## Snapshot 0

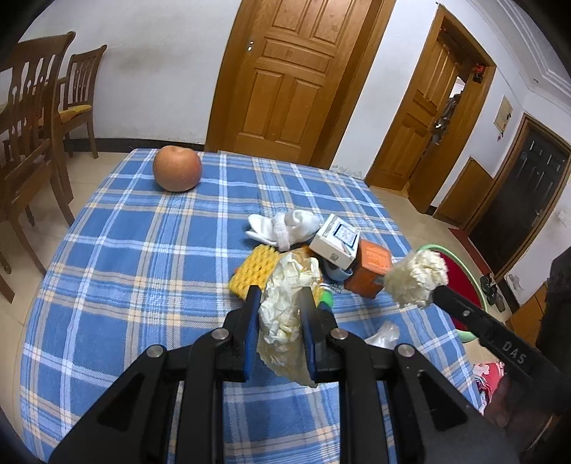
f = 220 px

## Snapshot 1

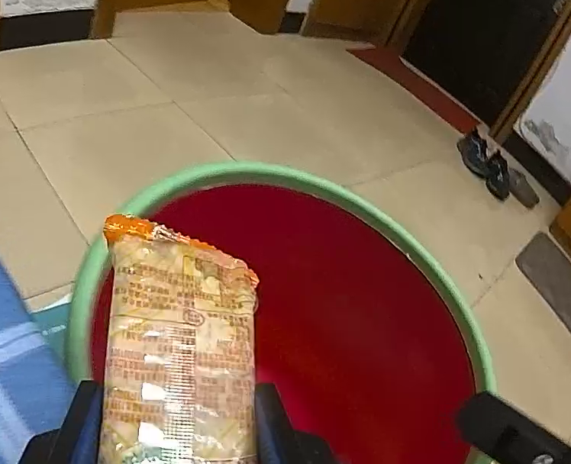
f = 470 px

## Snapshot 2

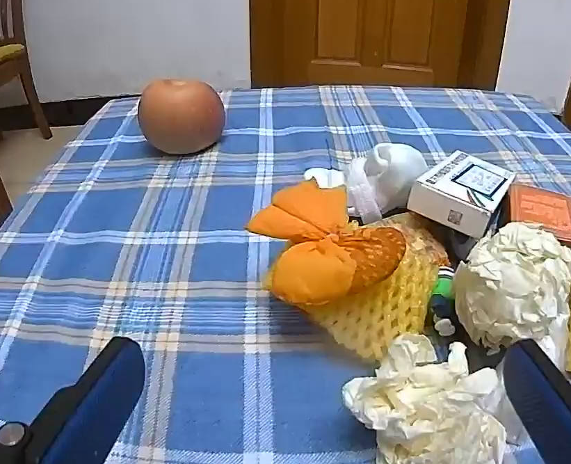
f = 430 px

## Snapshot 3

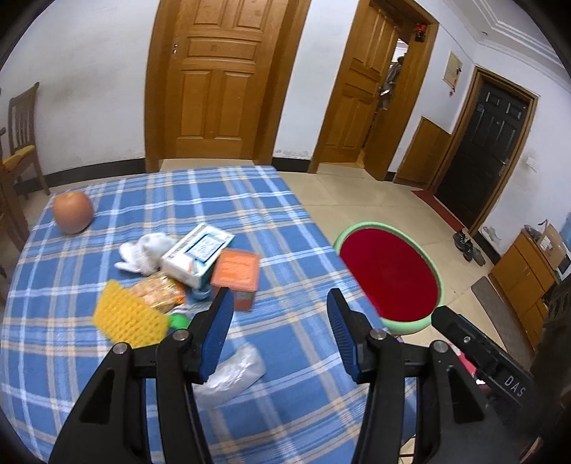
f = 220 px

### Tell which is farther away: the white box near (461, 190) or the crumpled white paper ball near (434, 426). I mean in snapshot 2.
the white box

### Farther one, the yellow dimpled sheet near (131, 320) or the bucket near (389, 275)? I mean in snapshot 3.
the bucket

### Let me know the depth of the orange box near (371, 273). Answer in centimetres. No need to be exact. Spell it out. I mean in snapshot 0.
twenty-two centimetres

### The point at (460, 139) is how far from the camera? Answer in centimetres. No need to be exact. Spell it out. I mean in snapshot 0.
one hundred fifty-one centimetres

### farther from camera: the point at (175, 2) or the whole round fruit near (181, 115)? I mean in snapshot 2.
the point at (175, 2)

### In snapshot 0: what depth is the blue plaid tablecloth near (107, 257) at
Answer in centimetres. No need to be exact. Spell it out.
eighteen centimetres

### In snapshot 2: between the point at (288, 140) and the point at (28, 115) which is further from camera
the point at (28, 115)

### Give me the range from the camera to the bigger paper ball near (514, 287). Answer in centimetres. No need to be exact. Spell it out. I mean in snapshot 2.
fifteen centimetres

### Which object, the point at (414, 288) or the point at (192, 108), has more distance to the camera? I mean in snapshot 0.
the point at (192, 108)

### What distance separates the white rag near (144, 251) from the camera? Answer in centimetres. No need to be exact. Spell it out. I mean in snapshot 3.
twenty-one centimetres

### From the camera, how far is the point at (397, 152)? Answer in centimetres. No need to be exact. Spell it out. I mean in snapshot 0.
one hundred ninety-four centimetres

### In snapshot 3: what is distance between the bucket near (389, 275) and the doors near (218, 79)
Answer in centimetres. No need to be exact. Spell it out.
one hundred sixty-five centimetres

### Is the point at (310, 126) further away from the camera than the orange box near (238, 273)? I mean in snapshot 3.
yes

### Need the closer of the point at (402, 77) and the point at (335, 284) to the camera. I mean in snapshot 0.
the point at (335, 284)

